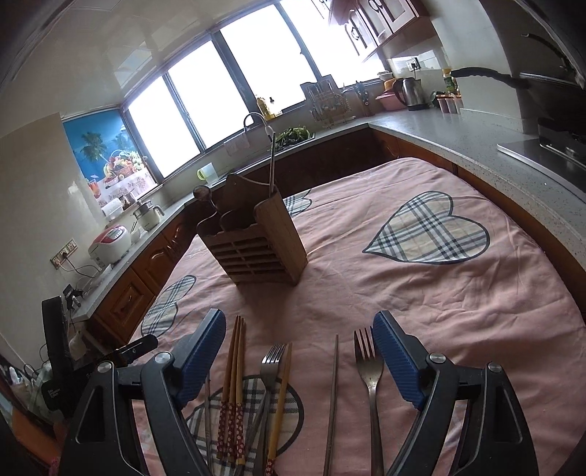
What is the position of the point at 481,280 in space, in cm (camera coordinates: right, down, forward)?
(21.4, 3.4, 19.8)

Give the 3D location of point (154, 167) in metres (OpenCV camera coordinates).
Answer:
(-1.646, -0.956, 2.074)

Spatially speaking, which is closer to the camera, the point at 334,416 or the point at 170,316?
the point at 334,416

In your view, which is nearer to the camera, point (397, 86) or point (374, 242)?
point (374, 242)

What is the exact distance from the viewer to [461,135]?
0.449 meters

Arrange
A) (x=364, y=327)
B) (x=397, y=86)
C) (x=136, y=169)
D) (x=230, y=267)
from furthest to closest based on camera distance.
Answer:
(x=136, y=169) → (x=397, y=86) → (x=230, y=267) → (x=364, y=327)

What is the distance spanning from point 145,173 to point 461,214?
2.726 m

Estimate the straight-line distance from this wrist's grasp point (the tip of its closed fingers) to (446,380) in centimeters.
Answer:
8.9

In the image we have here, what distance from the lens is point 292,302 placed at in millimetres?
322

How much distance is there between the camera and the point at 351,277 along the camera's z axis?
1.024 feet

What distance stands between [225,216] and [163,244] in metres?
1.223

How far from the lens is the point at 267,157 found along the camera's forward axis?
1395mm

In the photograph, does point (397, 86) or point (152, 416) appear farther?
point (397, 86)

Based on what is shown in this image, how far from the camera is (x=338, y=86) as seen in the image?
1441mm

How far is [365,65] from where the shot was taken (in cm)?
143.2

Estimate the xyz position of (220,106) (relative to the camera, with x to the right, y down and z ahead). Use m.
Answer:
(-0.754, -1.410, 1.771)

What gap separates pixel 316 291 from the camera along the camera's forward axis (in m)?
0.320

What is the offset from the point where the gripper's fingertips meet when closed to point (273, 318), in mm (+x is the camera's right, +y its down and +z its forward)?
(-36, 59, 184)

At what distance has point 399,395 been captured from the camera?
15.7 centimetres

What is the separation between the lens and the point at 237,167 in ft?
5.971

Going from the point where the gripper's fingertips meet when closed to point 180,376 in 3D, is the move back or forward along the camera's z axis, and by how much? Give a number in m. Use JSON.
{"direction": "back", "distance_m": 0.062}

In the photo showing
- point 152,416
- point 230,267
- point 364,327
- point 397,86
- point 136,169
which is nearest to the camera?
point 152,416

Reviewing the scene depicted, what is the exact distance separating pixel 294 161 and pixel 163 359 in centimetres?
141.2

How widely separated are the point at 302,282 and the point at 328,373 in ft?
0.530

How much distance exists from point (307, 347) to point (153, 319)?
1.321ft

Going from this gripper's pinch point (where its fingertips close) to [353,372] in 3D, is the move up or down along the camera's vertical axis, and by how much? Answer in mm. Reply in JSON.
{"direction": "down", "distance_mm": 86}

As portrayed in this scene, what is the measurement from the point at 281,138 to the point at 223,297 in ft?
4.728
